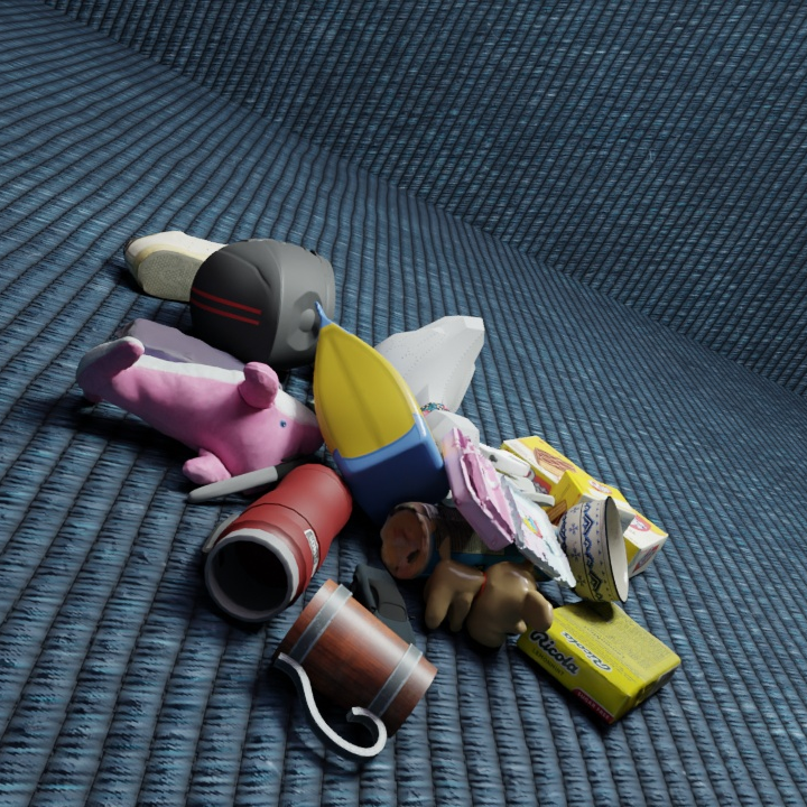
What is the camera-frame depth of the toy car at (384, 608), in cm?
94.3
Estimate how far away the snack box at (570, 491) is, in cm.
136.4
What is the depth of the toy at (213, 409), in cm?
102.4
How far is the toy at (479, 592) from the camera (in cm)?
99.1
